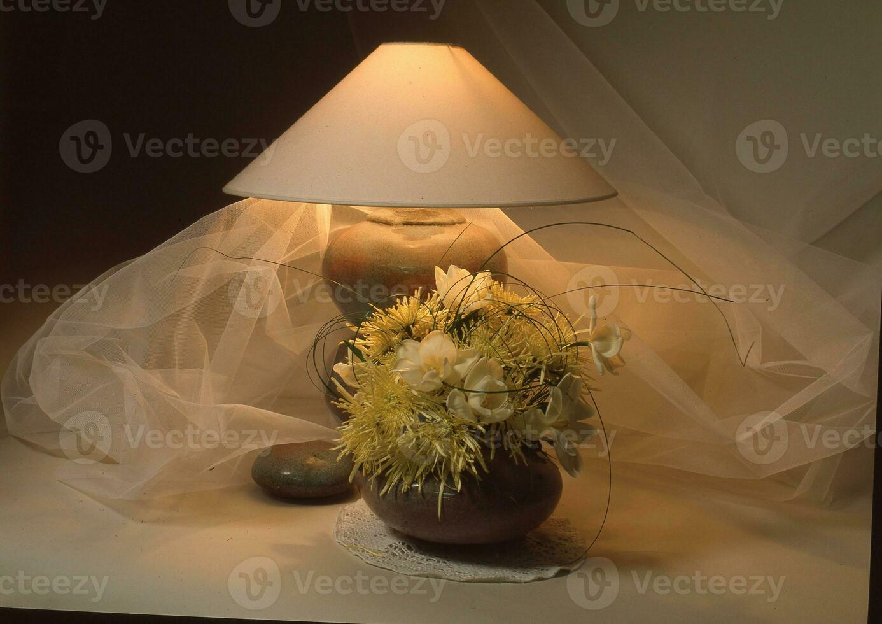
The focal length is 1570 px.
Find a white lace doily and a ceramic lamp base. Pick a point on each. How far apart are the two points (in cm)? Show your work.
White lace doily: pixel (461, 560), depth ≈ 147.5 cm
Ceramic lamp base: pixel (404, 254), depth ≈ 157.2 cm
Gap across the image ≈ 29.5 cm
Depth gap = 157.2 − 147.5 = 9.7 cm
Distance = √(gap across the image² + depth gap²) = √(29.5² + 9.7²) = 31.1 cm
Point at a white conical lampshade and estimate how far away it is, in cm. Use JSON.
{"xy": [422, 141], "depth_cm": 149.0}
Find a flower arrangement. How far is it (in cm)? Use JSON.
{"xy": [468, 382], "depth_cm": 139.8}
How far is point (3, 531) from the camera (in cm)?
153.8
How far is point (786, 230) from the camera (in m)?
1.69
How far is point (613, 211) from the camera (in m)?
1.75
